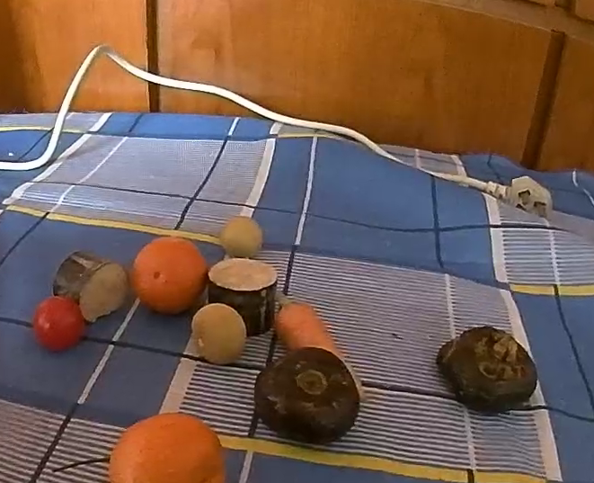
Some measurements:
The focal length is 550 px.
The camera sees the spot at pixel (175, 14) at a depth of 508 mm.
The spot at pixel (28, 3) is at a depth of 507 mm.
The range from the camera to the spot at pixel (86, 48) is 530 mm.
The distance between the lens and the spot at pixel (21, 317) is 264 mm.
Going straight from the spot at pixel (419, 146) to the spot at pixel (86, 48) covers 356 mm.
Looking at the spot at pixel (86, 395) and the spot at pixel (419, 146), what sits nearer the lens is the spot at pixel (86, 395).
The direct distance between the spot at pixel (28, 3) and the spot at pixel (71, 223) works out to 325 mm.
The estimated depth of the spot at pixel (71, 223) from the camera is 350 mm.
